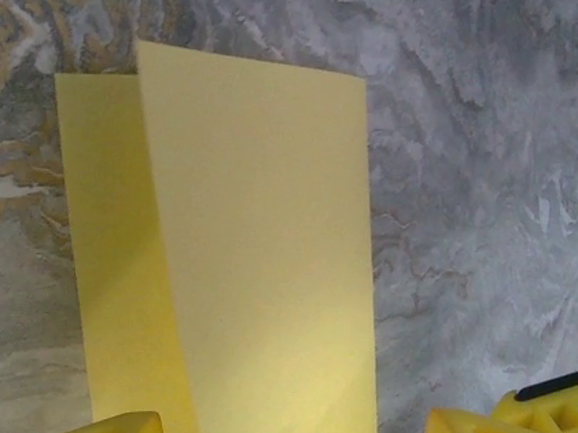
(1) The spot at (496,254) vs the spot at (122,172), which is nearer the lens? Answer in a sentence.
Solution: Of the spot at (496,254) and the spot at (122,172), the lower depth value goes to the spot at (122,172).
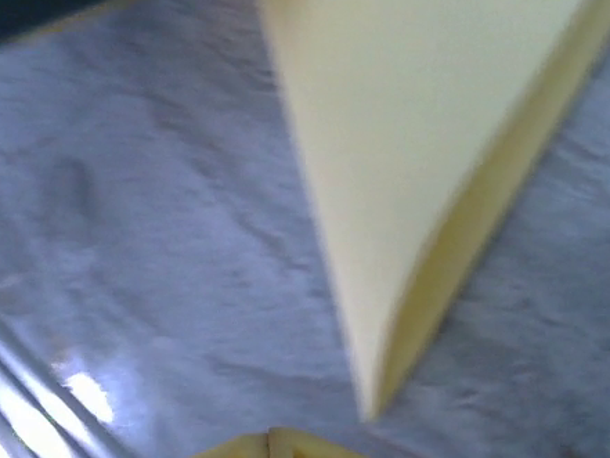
(2) The spot at (314,219) vs the spot at (483,80), which is nearer the lens? Answer in a sentence.
Solution: Of the spot at (314,219) and the spot at (483,80), the lower depth value goes to the spot at (483,80).
